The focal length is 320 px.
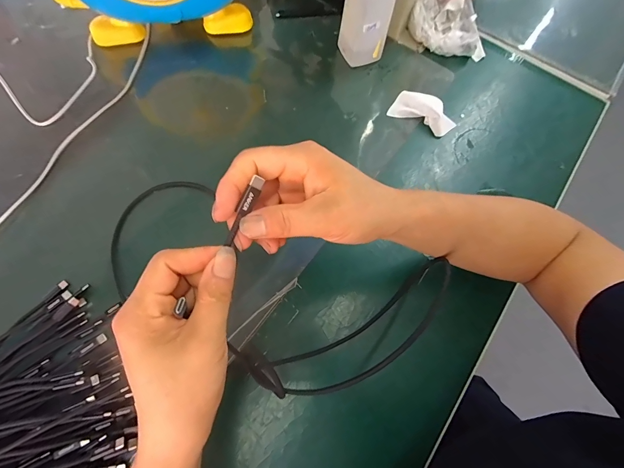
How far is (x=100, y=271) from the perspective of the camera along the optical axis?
0.35m

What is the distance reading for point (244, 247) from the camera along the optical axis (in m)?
0.20

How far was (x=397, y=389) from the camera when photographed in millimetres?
344

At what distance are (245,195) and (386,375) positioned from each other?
269mm

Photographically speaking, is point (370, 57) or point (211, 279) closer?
point (211, 279)

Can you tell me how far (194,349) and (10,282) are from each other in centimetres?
29.7

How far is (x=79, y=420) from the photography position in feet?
0.93

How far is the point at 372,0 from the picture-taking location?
39.8 centimetres

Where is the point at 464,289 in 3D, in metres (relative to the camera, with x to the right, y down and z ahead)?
(0.179, 0.065, 0.369)

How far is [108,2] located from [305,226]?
1.520ft

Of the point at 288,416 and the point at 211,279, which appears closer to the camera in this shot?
the point at 211,279

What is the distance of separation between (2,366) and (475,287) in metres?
0.50

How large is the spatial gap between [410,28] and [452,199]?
1.240ft

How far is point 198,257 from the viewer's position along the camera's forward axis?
20.0 centimetres

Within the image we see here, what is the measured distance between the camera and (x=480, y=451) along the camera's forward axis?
30.5 centimetres

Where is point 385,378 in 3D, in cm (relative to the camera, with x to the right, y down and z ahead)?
(8.1, 15.9, 34.9)

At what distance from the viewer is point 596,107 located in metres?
0.48

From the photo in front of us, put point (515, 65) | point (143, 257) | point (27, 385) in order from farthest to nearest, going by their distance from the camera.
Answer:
point (515, 65), point (143, 257), point (27, 385)

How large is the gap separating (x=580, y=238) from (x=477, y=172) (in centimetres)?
16.7

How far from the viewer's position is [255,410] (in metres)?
0.31

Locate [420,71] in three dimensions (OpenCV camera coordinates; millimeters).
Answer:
(180, -271, 526)

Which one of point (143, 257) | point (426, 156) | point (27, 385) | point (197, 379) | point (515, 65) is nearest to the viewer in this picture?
point (197, 379)

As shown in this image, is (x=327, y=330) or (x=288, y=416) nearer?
(x=288, y=416)
